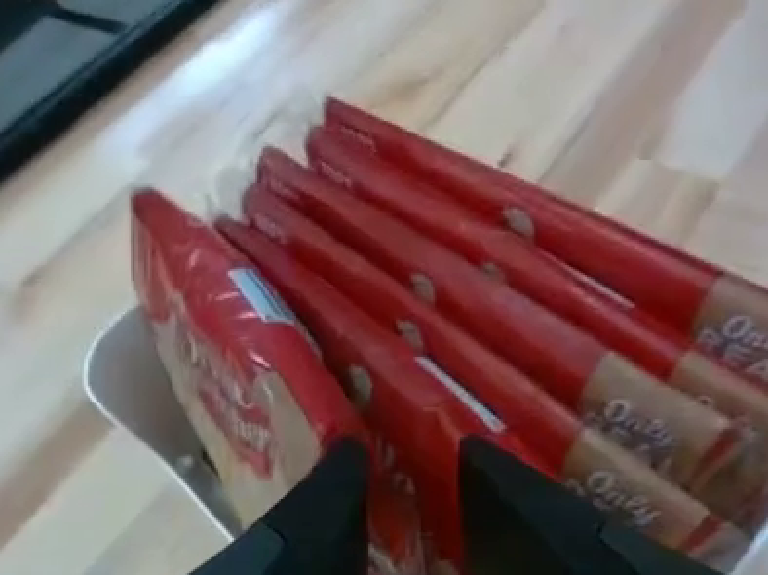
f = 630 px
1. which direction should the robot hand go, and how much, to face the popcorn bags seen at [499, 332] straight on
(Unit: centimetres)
2.6 cm right, 0.9 cm up
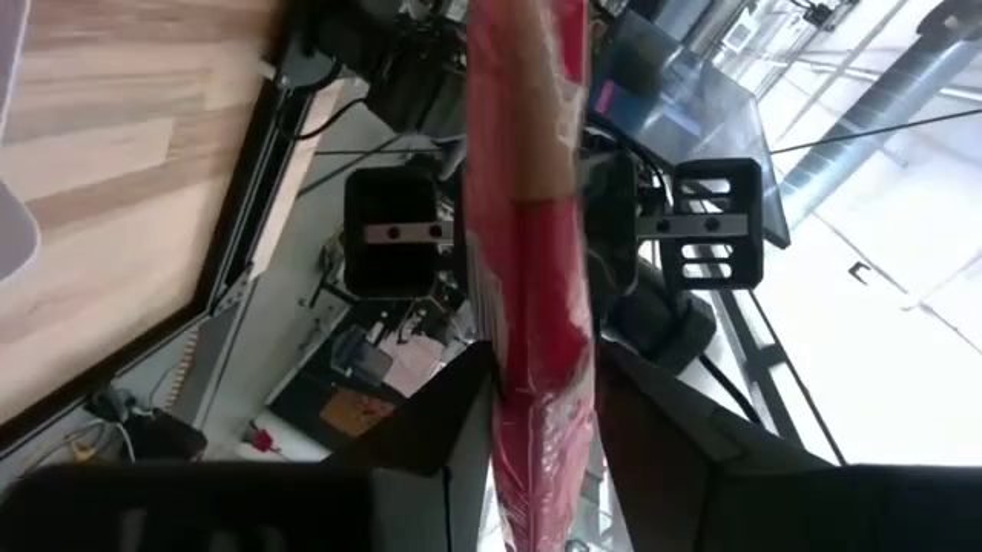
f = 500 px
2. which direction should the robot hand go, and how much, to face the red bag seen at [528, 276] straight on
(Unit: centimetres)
0.5 cm left, 2.4 cm up
